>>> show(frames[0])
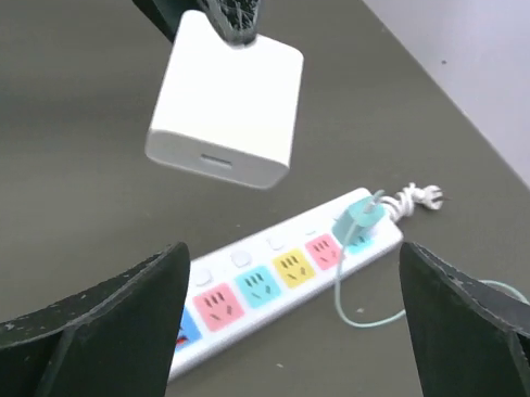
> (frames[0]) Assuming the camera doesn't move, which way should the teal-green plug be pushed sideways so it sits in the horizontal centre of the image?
Left.
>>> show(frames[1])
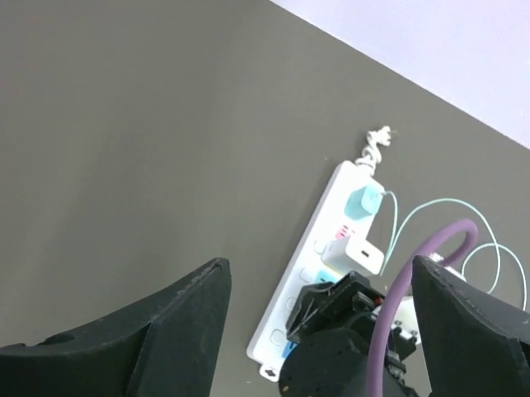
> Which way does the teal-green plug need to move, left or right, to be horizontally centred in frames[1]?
Left.
